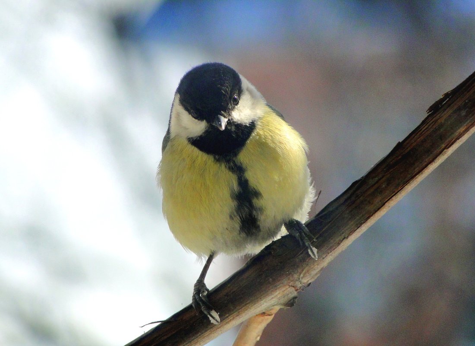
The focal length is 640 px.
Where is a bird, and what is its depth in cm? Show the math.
Location: (231, 172)
Opposite edges: (217, 62), (219, 321)
Apparent size = √((219 - 217)² + (321 - 62)²) = 259 px
True size ≈ 10.2 cm
Distance = focal length × true size / apparent size = 640 × 10.2 / 259 = 25.2 cm
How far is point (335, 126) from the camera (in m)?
0.312
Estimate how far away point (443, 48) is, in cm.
31.8
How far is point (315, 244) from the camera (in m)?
0.232
